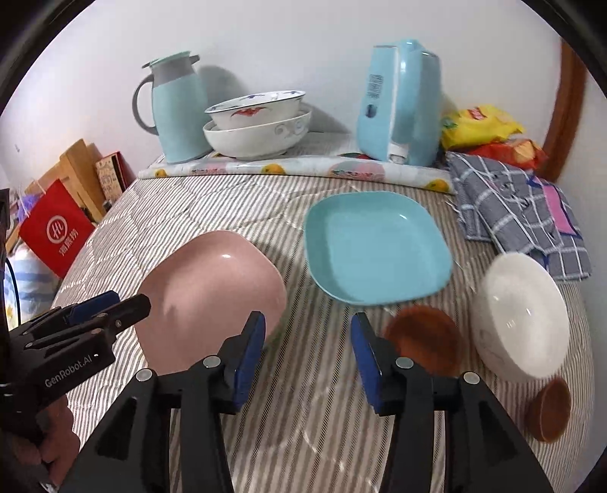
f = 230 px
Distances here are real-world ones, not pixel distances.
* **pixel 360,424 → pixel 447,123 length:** 17.8 inches
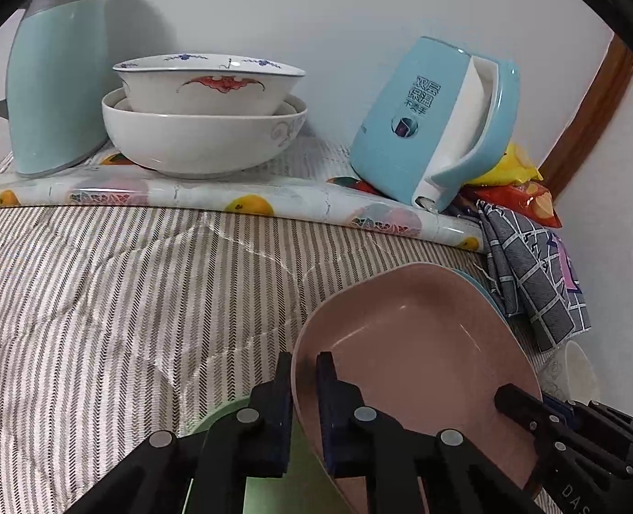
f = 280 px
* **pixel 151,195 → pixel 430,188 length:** 10.4 inches
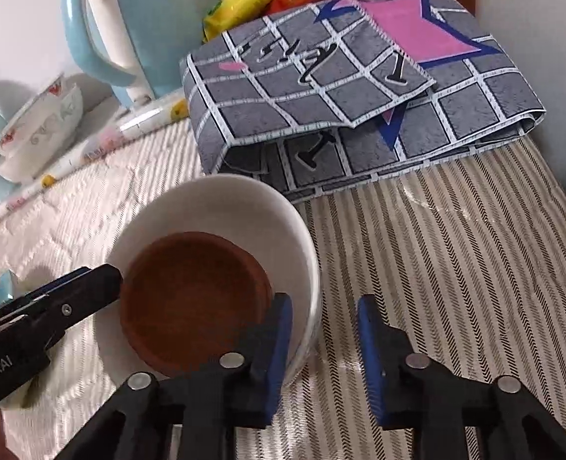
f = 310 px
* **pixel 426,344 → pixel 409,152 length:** 5.0 inches
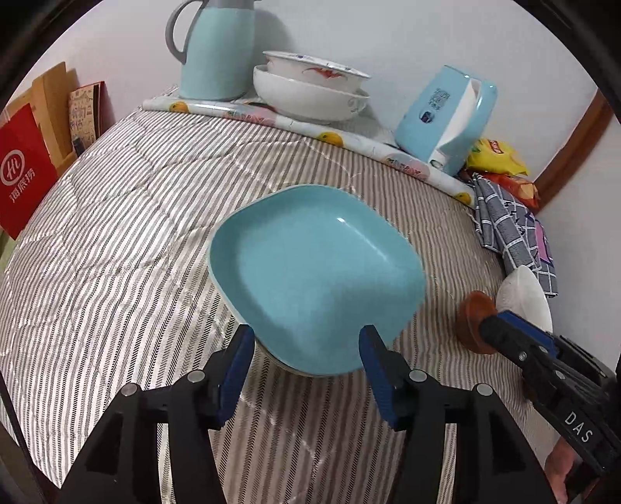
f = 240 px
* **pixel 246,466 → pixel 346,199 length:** 8.9 inches
